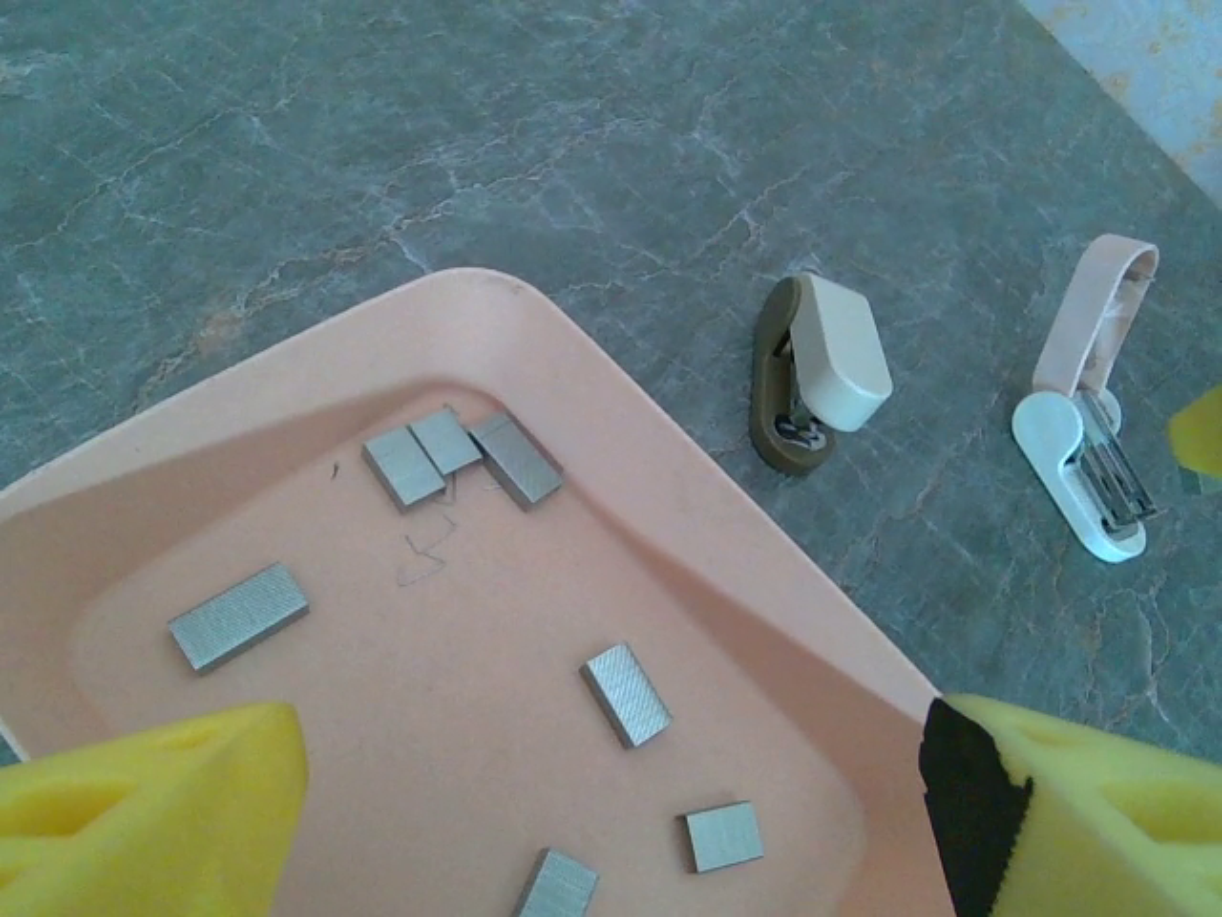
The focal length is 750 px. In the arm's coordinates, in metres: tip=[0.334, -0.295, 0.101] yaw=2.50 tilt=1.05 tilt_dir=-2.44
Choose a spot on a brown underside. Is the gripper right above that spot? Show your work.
Brown underside: at (770, 392)
Where the gripper would land: (471, 815)
Error right in the image ≈ 0.083 m
Error up in the image ≈ 0.126 m
Image right, in the arm's axes = (cos(yaw), sin(yaw)) = (cos(2.50), sin(2.50)) = (-0.801, 0.598)
Image up, in the arm's axes = (-sin(yaw), cos(yaw)) = (-0.598, -0.801)
Move = error right × image right + error up × image up = 0.083 × (-0.801, 0.598) + 0.126 × (-0.598, -0.801) = (-0.142, -0.051) m
New position = tip + move = (0.334, -0.295) + (-0.142, -0.051) = (0.192, -0.346) m
Distance to move = √((-0.142)² + (-0.051)²) = 0.151 m
Lined up (within 0.02 m)? 0.151 ≥ 0.02, so no
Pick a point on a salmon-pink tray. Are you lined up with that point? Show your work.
Salmon-pink tray: at (478, 306)
Where the gripper would land: (471, 815)
Error right in the image ≈ -0.016 m
Error up in the image ≈ 0.109 m
Image right, in the arm's axes = (cos(yaw), sin(yaw)) = (cos(2.50), sin(2.50)) = (-0.801, 0.598)
Image up, in the arm's axes = (-sin(yaw), cos(yaw)) = (-0.598, -0.801)
Move = error right × image right + error up × image up = -0.016 × (-0.801, 0.598) + 0.109 × (-0.598, -0.801) = (-0.052, -0.097) m
New position = tip + move = (0.334, -0.295) + (-0.052, -0.097) = (0.282, -0.392) m
Distance to move = √((-0.052)² + (-0.097)²) = 0.110 m
Lined up (within 0.02 m)? 0.110 ≥ 0.02, so no
